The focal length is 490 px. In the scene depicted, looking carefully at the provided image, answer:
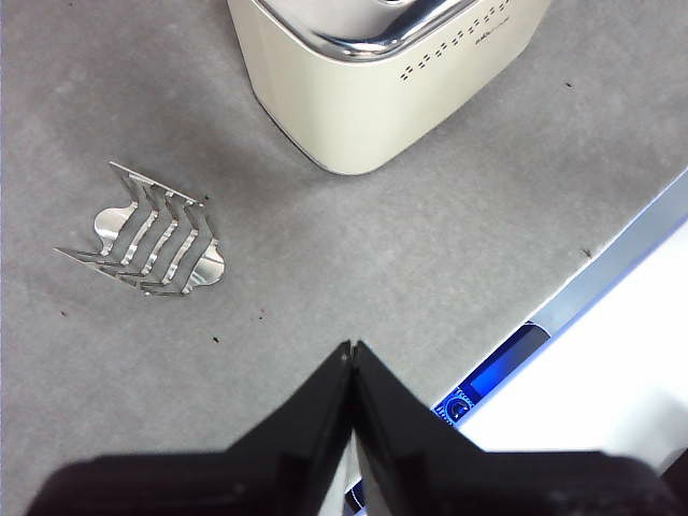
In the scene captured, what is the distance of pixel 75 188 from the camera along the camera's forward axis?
1.404ft

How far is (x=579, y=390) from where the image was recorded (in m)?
0.401

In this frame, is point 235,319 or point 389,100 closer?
point 389,100

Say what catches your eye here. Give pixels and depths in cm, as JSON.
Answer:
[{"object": "rack", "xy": [152, 242], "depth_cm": 41.8}, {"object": "toaster", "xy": [344, 97], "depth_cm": 29.8}]

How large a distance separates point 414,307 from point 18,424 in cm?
32.5

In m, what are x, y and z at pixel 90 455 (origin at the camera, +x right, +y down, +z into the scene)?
(-0.200, 0.151, 0.376)

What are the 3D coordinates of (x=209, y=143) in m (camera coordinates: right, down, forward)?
(-0.129, -0.104, 0.442)

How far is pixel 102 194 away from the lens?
427 millimetres

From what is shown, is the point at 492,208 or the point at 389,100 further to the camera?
the point at 492,208

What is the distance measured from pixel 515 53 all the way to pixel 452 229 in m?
0.164

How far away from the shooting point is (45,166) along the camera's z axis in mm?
432

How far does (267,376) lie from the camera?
39.4cm

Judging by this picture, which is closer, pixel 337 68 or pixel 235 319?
pixel 337 68

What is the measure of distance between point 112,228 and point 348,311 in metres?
0.215

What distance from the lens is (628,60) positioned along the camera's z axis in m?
0.473

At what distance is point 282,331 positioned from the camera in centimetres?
40.3

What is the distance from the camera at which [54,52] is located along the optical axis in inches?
18.14

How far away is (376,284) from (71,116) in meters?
0.315
